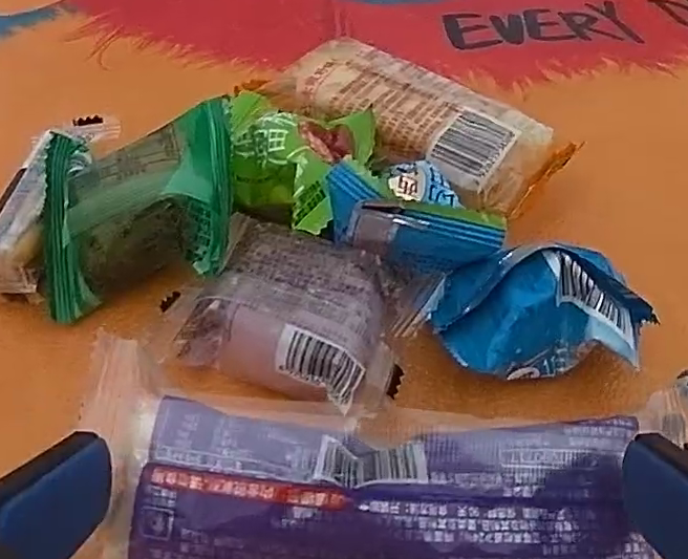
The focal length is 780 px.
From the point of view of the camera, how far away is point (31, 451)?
17.7cm

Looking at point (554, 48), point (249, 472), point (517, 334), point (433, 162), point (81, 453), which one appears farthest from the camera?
point (554, 48)

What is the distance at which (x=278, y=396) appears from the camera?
18.7cm

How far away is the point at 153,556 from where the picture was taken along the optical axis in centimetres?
13.7

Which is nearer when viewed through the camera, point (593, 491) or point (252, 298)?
point (593, 491)

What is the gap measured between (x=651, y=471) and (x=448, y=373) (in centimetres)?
8.1

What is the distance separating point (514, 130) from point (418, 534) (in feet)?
0.431

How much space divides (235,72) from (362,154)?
0.301 feet

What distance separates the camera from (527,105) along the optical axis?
10.91 inches

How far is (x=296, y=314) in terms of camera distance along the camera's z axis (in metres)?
0.178

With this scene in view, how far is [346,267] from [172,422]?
0.198 ft

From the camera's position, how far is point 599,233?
23.5 cm

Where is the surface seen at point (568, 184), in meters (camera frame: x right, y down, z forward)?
(0.074, -0.031, 0.249)

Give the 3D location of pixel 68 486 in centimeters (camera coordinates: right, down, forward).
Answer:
(-4.4, 3.3, 11.7)

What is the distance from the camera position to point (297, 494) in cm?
14.2

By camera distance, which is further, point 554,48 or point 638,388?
point 554,48

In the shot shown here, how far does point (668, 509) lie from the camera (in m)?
0.113
